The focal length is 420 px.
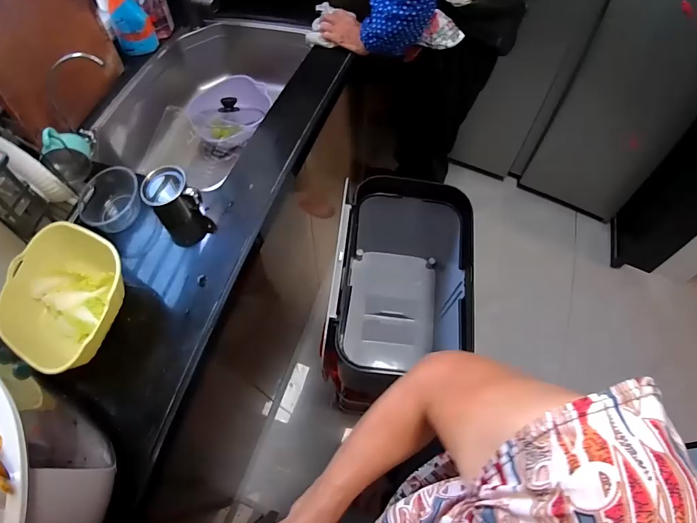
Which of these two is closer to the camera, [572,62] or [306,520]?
[306,520]

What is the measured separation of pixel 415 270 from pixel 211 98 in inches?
26.26

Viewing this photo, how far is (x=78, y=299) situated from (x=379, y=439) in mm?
506

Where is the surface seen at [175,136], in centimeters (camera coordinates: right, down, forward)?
(-42.6, -31.4, 94.1)

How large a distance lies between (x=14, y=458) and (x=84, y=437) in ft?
0.73

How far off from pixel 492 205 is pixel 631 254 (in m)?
0.66

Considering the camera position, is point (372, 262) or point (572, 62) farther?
point (572, 62)

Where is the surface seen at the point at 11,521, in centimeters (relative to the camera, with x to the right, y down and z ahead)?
(-28.8, 22.3, 21.6)

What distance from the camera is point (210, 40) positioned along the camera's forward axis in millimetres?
981

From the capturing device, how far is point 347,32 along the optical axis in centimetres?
80.0

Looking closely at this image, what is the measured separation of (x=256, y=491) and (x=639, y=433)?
127.2cm

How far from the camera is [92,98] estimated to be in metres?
0.74

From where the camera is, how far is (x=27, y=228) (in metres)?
0.53

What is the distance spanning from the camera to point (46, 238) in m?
0.53

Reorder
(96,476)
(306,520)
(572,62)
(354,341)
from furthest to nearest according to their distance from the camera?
(572,62)
(354,341)
(96,476)
(306,520)

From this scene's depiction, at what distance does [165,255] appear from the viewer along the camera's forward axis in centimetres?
152.5

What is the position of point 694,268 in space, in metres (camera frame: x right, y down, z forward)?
(1.592, 0.016, 1.427)

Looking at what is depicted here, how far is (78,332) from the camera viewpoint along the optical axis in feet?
1.72

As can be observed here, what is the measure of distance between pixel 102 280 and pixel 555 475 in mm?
639

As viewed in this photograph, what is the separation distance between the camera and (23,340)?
0.49 m

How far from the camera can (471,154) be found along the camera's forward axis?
1.63 m

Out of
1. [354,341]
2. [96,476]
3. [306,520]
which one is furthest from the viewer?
[354,341]

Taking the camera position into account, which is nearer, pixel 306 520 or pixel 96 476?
pixel 306 520
